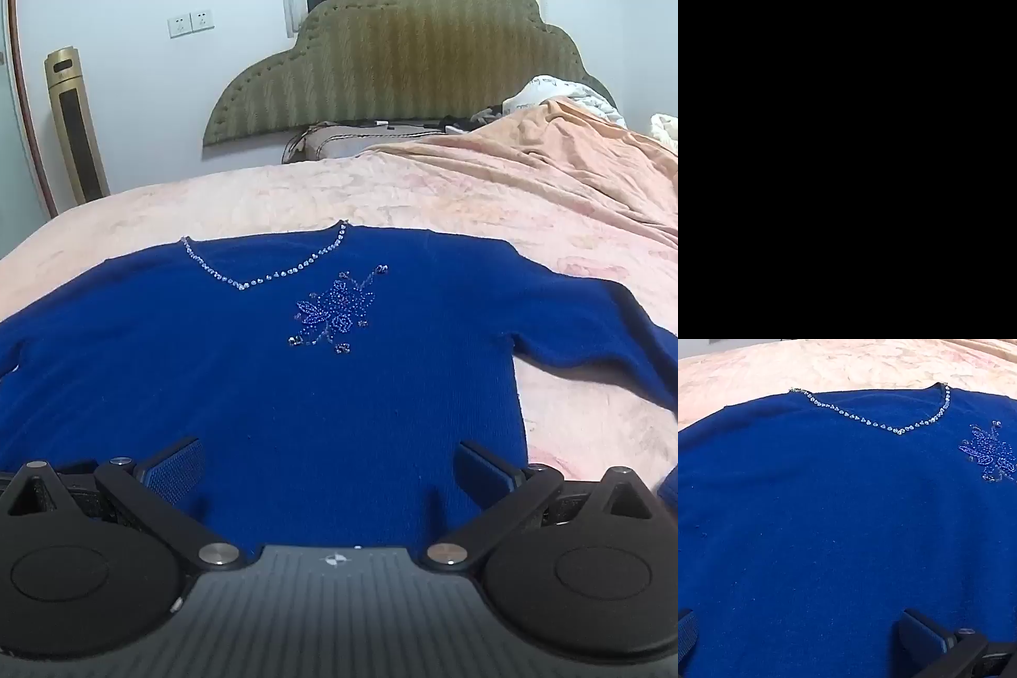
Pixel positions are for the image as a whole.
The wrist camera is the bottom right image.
viewer distance to the surface at x=721, y=451 (centimetres): 25.8
viewer distance to the royal-blue V-neck sweater at pixel x=825, y=516 (centimetres): 20.7
viewer distance to the beaded flower at pixel x=994, y=456 (centimetres): 26.9
viewer distance to the surface at x=763, y=664 (centimetres): 13.2
